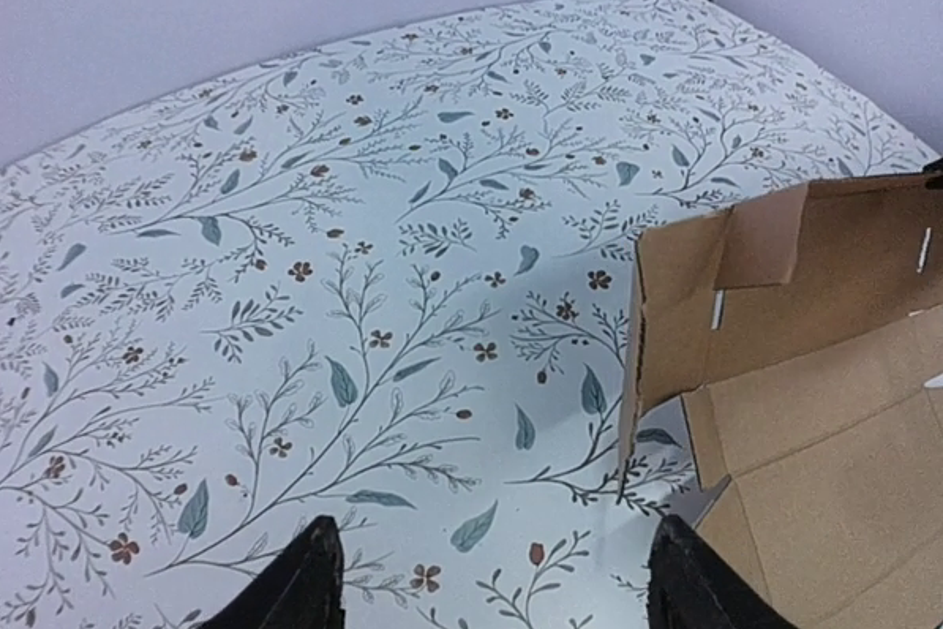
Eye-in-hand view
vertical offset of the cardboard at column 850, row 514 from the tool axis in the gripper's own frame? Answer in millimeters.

141 mm down

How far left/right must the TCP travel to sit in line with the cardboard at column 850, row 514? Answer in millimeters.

202 mm right

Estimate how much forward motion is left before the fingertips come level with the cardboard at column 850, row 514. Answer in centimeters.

about 9.9 cm

